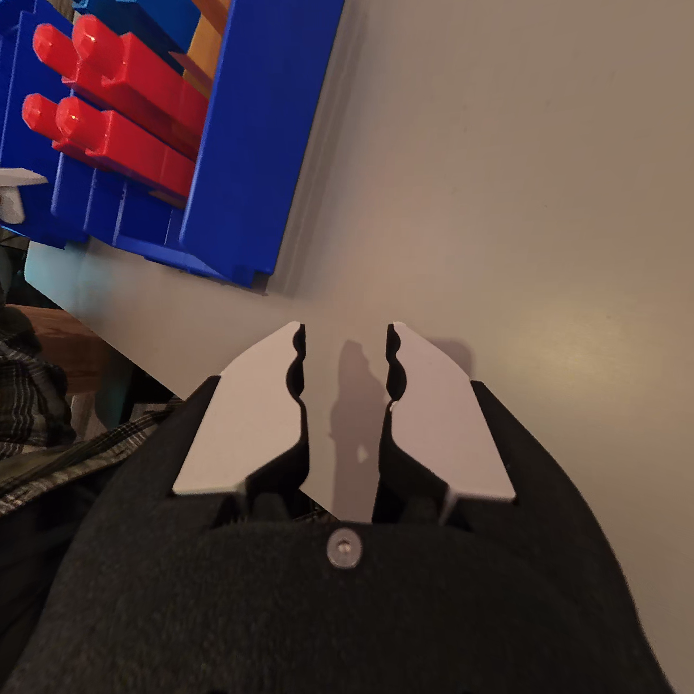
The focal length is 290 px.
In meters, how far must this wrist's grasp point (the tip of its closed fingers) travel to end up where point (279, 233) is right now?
0.17

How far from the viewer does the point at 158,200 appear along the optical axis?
0.34m

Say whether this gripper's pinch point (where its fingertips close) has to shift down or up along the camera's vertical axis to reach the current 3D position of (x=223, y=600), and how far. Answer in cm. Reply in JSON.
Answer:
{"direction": "down", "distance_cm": 4.7}

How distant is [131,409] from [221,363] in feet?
1.07

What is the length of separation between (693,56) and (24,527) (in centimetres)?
59.8

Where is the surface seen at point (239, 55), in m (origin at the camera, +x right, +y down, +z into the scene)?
(-0.068, -0.185, 0.185)

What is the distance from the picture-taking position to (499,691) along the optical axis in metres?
0.04

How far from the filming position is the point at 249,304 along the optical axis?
0.30 meters

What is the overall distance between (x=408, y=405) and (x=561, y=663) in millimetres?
52

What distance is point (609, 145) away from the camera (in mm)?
170

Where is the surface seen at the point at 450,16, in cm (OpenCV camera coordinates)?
(7.7, -24.4, 21.5)

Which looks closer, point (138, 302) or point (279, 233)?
point (279, 233)

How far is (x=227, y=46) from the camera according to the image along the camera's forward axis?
176mm

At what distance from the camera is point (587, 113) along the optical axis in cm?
17.6

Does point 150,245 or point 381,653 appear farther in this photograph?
point 150,245

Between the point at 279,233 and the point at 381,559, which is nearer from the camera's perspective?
the point at 381,559

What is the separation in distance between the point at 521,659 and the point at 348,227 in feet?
0.84

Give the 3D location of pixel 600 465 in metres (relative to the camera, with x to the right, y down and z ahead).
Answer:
(0.145, 0.068, 0.167)

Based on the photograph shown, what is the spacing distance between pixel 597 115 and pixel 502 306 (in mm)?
122

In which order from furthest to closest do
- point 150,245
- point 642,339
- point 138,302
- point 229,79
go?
point 138,302 → point 150,245 → point 229,79 → point 642,339

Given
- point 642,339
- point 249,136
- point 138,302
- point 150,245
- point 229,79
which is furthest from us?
point 138,302

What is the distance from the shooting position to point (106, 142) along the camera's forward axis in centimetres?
20.8

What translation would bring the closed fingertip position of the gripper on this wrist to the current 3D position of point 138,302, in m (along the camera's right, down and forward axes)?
(-0.280, -0.050, 0.246)

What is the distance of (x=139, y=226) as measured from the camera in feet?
1.10

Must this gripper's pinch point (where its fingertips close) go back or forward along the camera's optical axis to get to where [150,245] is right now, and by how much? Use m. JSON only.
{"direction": "forward", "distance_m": 0.150}

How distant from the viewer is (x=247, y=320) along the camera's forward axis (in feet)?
0.98

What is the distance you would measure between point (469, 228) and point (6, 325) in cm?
58.8
